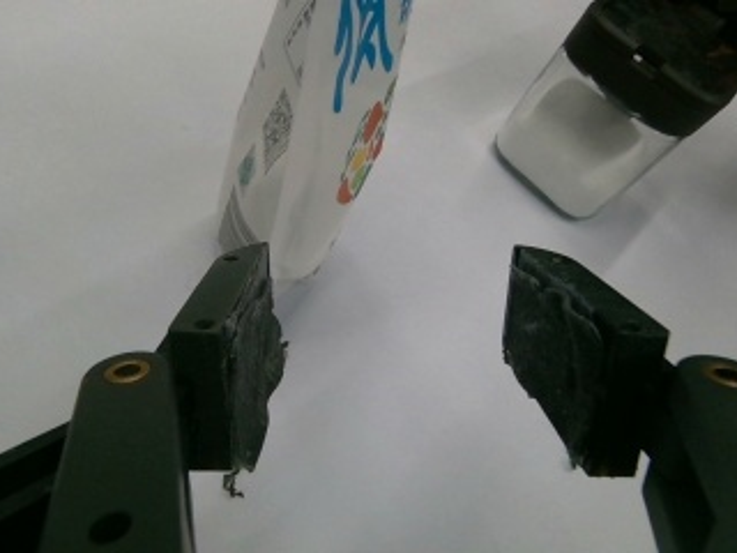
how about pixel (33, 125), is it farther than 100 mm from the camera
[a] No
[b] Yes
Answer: b
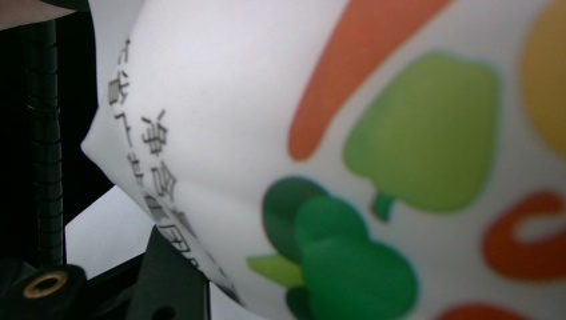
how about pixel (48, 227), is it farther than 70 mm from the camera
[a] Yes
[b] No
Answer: a
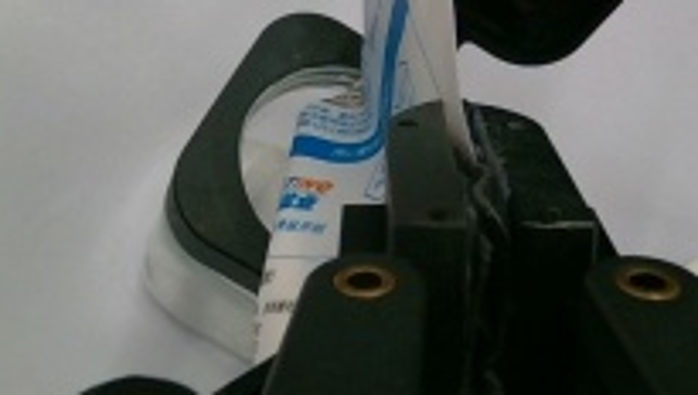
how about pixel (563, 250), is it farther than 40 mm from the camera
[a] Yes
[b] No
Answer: a
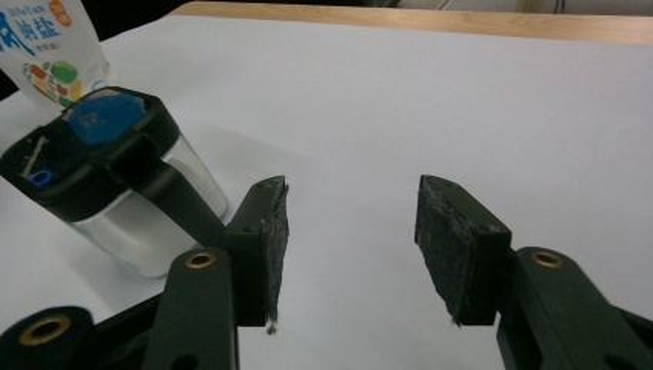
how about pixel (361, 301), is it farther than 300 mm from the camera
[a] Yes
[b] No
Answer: b
